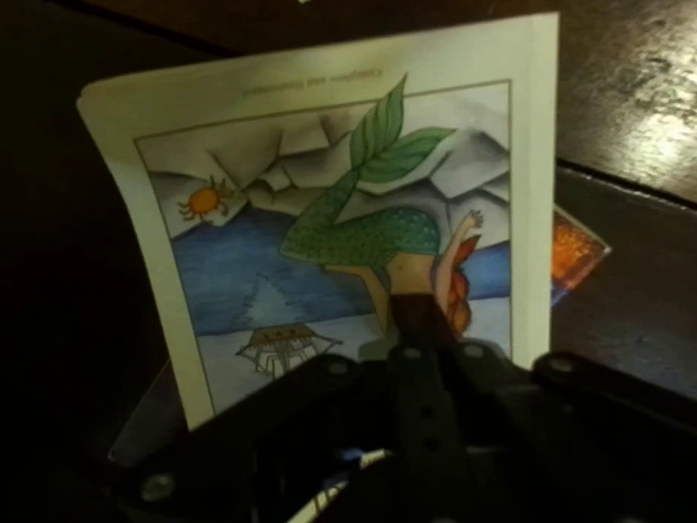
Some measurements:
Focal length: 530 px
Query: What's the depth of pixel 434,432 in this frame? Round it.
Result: About 4 inches from the camera.
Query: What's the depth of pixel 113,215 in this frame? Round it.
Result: About 8 inches from the camera.
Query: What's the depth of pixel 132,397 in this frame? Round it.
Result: About 10 inches from the camera.
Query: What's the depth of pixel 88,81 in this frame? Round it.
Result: About 8 inches from the camera.
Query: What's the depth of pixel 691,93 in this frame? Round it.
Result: About 8 inches from the camera.
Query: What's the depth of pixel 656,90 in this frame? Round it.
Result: About 8 inches from the camera.
